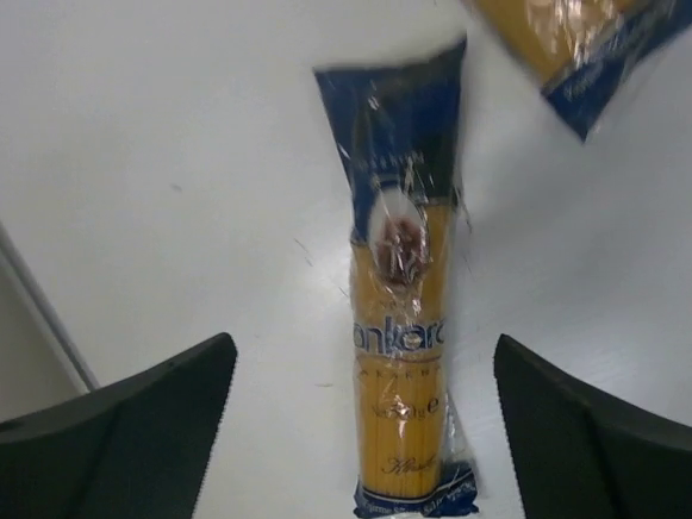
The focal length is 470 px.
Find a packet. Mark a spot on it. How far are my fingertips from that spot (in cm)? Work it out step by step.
Where the fingertips would meet: pixel (362, 342), depth ≈ 14.9 cm
Packet: pixel (393, 113), depth ≈ 23.2 cm
Ahead = object depth - fingertip depth = 23.2 - 14.9 = 8.3 cm
Right of the fingertips ≈ 1.2 cm
Down from the fingertips ≈ -10.4 cm
Straight-line distance = √(ahead² + right² + down²) = √(8.3² + 1.2² + (-10.4)²) = 13.4 cm
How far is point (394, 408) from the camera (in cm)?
26.9
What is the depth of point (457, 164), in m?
0.269
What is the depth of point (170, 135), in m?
0.307
